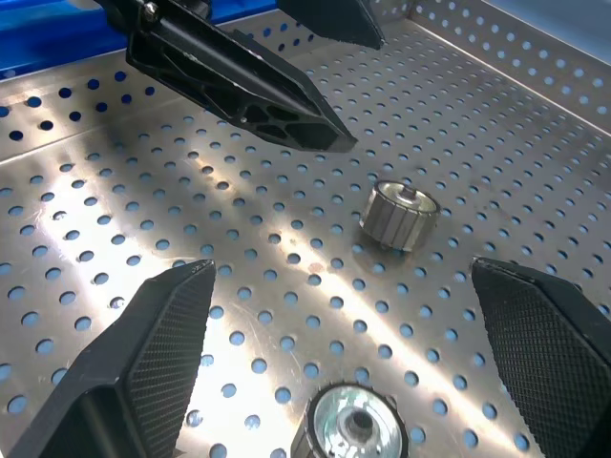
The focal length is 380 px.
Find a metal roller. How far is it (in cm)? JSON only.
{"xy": [399, 215], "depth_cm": 18.5}
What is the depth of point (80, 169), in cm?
21.4
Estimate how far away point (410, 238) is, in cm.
19.1
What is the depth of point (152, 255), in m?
0.19
